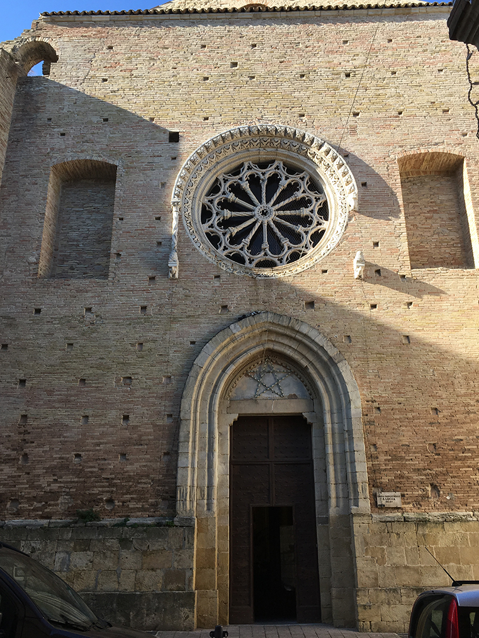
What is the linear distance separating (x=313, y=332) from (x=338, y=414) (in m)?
1.39

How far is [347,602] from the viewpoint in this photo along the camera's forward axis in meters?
8.22

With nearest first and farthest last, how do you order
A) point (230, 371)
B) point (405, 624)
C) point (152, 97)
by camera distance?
point (405, 624) → point (230, 371) → point (152, 97)

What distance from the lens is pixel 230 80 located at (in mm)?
11388

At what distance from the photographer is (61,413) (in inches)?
360

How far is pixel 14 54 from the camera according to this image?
11.7 meters

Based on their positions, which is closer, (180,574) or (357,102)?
(180,574)

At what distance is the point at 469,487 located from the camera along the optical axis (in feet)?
27.9

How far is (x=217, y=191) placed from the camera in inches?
436

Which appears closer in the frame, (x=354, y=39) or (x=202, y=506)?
(x=202, y=506)

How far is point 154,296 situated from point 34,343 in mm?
2143

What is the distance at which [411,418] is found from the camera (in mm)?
8877

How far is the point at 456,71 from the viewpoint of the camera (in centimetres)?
1123

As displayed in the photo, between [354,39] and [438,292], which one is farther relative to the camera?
[354,39]

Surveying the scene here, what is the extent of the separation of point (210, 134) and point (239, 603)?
818 cm

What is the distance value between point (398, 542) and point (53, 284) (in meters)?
6.99

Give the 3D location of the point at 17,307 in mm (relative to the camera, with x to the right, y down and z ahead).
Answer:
(-3834, -193, 9900)

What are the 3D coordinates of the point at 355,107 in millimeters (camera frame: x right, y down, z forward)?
(2283, -4162, 11021)

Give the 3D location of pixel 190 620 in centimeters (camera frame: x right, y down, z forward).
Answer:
(-67, 411, 789)

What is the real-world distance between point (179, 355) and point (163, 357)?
0.26 metres

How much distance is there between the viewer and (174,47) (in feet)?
38.6

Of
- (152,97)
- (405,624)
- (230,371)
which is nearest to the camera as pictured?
(405,624)

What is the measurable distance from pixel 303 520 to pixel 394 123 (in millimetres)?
7504
